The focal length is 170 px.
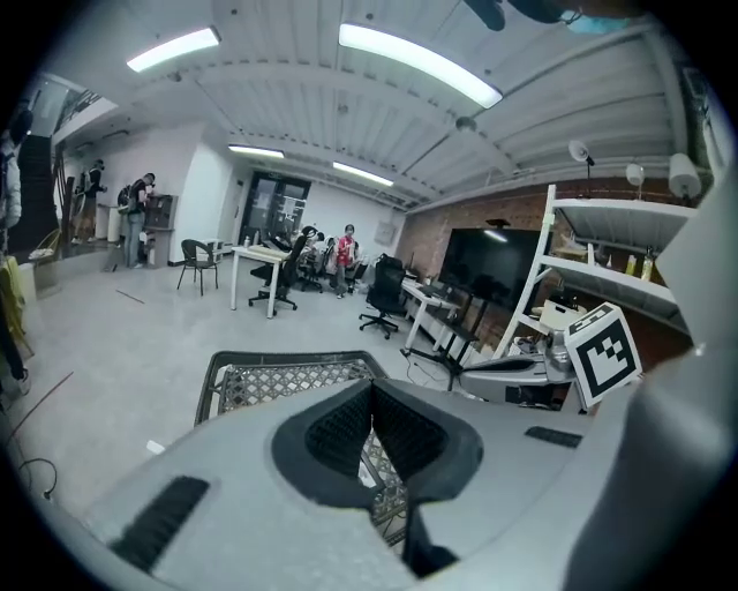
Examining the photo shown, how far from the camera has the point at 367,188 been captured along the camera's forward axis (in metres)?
4.458

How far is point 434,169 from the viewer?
2706 mm

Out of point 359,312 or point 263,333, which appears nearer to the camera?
point 263,333

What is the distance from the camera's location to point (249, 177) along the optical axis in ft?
12.765

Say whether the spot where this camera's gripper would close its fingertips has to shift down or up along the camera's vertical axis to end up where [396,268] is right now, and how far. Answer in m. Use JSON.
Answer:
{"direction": "up", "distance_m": 0.476}

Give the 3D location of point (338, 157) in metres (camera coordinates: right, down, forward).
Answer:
(-0.616, -2.815, 3.007)

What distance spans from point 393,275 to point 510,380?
2662 mm

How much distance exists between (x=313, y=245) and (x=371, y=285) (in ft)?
7.586

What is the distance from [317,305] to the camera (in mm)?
2846

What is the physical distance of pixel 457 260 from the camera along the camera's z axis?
6.239ft

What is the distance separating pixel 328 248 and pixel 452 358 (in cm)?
289.9

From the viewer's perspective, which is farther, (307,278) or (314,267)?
(307,278)

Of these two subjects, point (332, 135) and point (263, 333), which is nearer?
point (263, 333)

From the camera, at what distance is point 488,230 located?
1537 mm

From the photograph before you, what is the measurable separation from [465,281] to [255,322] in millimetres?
2390

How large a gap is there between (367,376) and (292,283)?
193.0cm

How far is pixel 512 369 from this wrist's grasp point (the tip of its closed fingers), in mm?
173

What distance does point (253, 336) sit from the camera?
5.048 feet

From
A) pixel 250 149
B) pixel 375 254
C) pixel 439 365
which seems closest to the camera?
pixel 439 365

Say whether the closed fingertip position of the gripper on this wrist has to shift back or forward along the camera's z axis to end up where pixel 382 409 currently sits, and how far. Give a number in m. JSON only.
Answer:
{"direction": "back", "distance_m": 0.023}

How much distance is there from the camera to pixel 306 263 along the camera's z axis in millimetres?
3666

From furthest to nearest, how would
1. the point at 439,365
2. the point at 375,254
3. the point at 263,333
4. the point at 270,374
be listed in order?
the point at 375,254 > the point at 439,365 > the point at 263,333 > the point at 270,374

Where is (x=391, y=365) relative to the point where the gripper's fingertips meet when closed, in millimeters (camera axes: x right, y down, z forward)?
(246, 733, 1718)

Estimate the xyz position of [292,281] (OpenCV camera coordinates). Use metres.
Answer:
(-1.012, -0.176, 2.198)

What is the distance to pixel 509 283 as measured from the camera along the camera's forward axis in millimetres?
1263

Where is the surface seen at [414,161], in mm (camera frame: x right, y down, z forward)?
(839, -2429, 2654)

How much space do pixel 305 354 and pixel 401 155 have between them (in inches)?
136.54
